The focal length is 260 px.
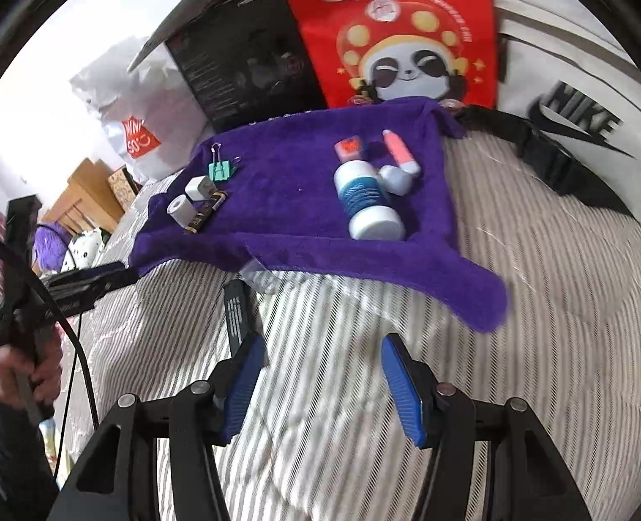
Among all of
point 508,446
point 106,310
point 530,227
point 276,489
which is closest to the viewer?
point 508,446

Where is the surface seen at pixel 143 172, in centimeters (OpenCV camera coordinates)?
(-35.0, -17.9, 40.8)

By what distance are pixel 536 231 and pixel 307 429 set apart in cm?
23.3

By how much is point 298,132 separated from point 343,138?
0.064 m

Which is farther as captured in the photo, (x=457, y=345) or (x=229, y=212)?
(x=229, y=212)

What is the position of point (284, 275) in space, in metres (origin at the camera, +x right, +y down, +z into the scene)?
(-0.029, 0.012, 0.212)

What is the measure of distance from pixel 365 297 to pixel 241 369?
11.3 centimetres

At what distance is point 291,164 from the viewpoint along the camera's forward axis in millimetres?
293

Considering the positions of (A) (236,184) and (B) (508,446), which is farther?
(A) (236,184)

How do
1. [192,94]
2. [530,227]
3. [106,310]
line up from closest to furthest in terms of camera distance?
[530,227] → [106,310] → [192,94]

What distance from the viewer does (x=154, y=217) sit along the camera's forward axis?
28.5cm

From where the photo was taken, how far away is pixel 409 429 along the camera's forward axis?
0.069 metres

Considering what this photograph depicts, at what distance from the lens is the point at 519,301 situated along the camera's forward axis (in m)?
0.140

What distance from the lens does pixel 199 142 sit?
405 millimetres

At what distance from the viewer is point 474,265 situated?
134mm

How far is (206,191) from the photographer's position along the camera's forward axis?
0.306 meters

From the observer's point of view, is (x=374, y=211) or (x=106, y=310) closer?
(x=374, y=211)

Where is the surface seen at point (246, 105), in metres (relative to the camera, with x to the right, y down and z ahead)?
(-0.115, -0.244, 0.344)

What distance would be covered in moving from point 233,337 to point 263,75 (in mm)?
342

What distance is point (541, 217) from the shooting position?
166 millimetres

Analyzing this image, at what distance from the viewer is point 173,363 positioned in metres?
0.196

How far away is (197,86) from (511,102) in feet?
1.483

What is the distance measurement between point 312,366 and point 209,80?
0.416 meters
